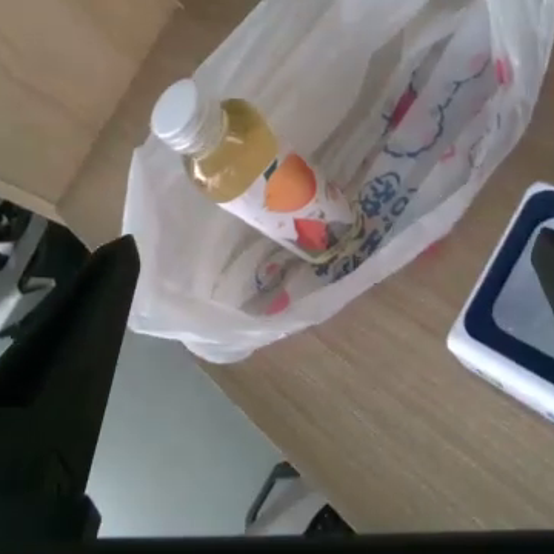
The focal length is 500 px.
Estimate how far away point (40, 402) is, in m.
0.075
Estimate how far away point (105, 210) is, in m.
0.626
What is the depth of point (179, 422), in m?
1.498
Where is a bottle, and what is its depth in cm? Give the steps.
Pixel: (242, 162)
Edges: (220, 205), (281, 142)
Span in pixels = √((281 - 220)² + (205 - 142)²) = 88 px
True span ≈ 5.5 cm
Depth = focal length × true span / span in pixels = 500 × 5.5 / 88 = 31.2 cm
